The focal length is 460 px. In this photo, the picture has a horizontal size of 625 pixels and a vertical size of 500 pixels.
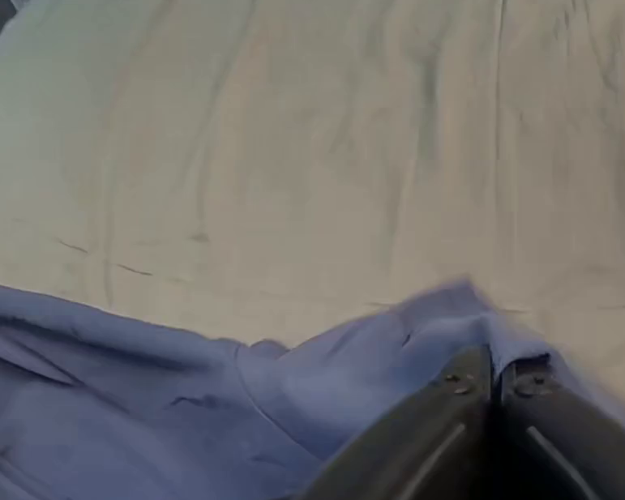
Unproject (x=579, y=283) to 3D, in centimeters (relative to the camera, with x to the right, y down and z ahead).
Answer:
(15.0, 2.4, 23.5)

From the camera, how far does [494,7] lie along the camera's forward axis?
366 millimetres

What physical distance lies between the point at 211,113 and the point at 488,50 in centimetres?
26.3

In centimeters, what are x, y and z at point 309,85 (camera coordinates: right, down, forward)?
(-0.8, -14.4, 40.2)

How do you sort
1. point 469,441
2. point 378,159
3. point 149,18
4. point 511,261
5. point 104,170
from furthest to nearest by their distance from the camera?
point 149,18 → point 104,170 → point 378,159 → point 511,261 → point 469,441

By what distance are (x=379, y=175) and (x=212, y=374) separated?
0.18 m

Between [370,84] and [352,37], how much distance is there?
7.6 cm

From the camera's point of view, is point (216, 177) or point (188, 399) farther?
point (216, 177)

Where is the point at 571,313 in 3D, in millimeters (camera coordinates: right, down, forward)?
(141, 40, 230)

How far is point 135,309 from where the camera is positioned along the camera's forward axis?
1.184ft

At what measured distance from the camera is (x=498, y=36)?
0.35 meters

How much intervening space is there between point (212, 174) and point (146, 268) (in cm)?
9.5

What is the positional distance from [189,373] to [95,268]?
16.0cm

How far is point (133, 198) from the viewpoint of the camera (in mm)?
422

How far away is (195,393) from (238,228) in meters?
0.12

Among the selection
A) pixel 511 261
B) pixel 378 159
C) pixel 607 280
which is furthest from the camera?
pixel 378 159

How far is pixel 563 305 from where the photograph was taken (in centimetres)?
23.4

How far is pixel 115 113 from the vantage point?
51.0 cm

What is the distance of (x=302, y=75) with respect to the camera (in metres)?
0.41

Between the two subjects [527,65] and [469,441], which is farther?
[527,65]

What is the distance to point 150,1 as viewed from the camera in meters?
0.66

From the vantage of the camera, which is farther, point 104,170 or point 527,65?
point 104,170

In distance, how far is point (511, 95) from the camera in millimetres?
312
